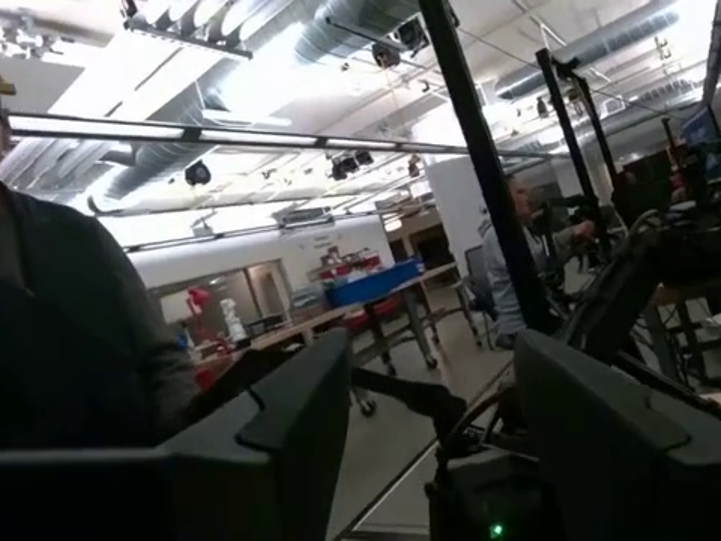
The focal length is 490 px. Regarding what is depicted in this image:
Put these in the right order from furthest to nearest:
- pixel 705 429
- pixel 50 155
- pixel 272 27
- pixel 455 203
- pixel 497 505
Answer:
pixel 455 203
pixel 50 155
pixel 272 27
pixel 497 505
pixel 705 429

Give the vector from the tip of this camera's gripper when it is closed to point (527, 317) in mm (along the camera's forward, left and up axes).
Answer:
(666, -254, -59)

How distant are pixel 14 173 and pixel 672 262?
4.21 m

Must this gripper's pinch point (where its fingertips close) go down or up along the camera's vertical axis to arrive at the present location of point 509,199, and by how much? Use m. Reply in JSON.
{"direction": "up", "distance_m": 0.133}

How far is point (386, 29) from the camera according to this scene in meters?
2.99

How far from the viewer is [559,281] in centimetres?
210.6

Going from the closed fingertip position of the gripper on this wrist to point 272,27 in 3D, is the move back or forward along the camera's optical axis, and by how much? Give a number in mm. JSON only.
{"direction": "forward", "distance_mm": 2645}

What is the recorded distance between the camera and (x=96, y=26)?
291.6 centimetres

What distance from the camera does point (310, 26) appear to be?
2804 mm

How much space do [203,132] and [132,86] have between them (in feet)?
1.48

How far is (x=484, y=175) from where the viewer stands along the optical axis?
780 mm

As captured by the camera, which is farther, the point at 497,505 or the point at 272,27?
the point at 272,27

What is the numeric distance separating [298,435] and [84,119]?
114.16 inches

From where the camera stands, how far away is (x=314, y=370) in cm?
8.4

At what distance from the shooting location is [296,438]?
0.07 metres

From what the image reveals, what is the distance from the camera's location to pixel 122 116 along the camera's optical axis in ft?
10.47

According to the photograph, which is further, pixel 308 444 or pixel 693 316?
pixel 693 316

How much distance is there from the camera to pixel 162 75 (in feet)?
9.44

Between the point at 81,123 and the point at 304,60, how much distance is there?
4.470 ft

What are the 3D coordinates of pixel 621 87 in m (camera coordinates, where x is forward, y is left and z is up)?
(4.819, -2.688, 1.882)

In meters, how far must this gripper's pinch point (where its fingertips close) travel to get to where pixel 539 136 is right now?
5.59

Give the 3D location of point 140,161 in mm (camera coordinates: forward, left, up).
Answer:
(3951, 1726, 860)

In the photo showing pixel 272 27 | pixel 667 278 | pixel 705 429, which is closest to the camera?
pixel 705 429

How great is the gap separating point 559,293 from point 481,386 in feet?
6.35

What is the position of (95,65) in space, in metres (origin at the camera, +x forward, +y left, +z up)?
(2.644, 1.391, 1.081)

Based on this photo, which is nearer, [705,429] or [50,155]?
[705,429]

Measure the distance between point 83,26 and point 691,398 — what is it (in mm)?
3423
